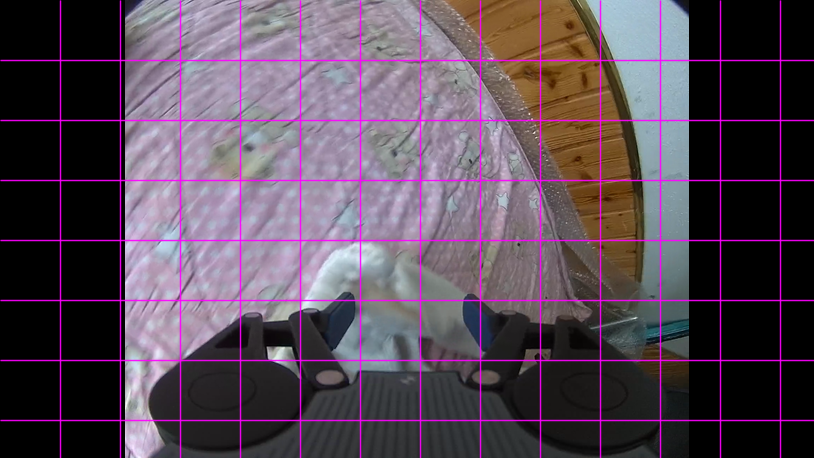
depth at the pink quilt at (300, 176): 17.3 centimeters
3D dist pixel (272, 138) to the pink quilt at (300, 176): 3.5 centimeters
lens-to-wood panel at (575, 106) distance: 32.1 centimeters
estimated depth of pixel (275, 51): 15.4 centimeters
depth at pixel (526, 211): 42.6 centimeters
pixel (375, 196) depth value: 21.7 centimeters
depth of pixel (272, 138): 15.8 centimeters
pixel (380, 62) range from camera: 23.0 centimeters
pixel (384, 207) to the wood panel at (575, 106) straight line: 36.0 centimeters
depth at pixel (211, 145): 12.8 centimeters
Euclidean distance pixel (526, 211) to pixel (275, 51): 42.7 centimeters
